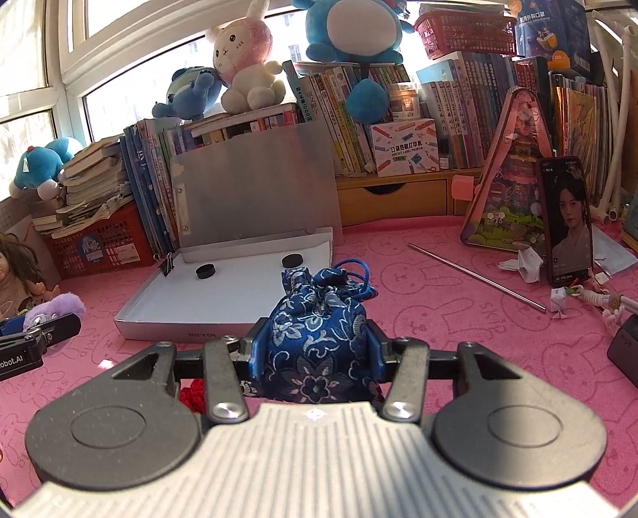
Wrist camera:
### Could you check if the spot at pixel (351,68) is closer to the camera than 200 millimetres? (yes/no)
no

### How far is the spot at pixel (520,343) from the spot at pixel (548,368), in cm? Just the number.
4.5

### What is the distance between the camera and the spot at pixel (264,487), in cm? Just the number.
3.6

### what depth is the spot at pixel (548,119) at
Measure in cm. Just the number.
41.4

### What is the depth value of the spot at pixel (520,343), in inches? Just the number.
9.6

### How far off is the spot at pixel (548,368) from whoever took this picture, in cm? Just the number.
20.4

